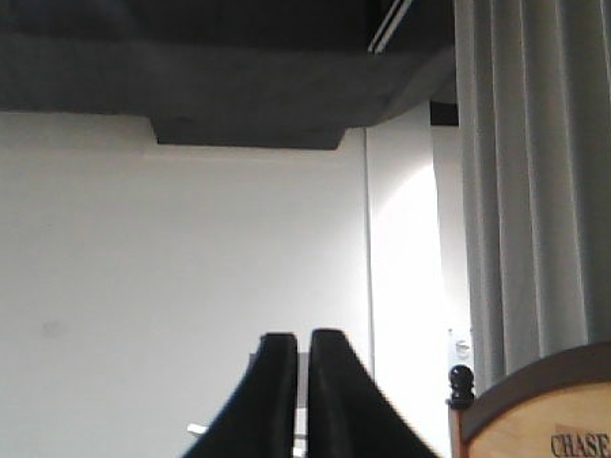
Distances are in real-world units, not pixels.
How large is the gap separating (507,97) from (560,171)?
0.29 metres

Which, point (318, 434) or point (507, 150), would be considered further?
point (507, 150)

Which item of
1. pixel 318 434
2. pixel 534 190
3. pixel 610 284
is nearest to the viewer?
pixel 318 434

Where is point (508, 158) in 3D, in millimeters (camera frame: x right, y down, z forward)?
(491, -171, 1624)

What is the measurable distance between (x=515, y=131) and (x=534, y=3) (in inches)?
11.42

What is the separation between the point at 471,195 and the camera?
5.860 ft

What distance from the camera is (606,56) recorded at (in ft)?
4.22

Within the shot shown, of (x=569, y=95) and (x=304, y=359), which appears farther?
(x=569, y=95)

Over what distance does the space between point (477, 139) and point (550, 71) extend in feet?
1.07

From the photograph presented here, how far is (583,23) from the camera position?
1.36m

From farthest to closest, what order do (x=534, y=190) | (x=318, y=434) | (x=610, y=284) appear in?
1. (x=534, y=190)
2. (x=610, y=284)
3. (x=318, y=434)

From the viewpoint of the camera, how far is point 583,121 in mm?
1347

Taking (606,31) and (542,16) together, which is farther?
(542,16)

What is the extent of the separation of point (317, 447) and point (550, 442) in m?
1.19

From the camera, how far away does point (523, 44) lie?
154.3 cm

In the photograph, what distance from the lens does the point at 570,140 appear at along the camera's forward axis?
1363 millimetres

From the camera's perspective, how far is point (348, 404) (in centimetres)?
9.0

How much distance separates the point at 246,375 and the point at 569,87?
55.94 inches

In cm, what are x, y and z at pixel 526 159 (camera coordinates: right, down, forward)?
(51.5, -16.2, 156.8)

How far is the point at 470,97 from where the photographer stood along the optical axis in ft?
5.90

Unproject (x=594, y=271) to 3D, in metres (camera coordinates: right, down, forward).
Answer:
(0.552, 0.080, 1.297)

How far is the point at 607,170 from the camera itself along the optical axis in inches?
50.92

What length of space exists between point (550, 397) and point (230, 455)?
1.19 meters
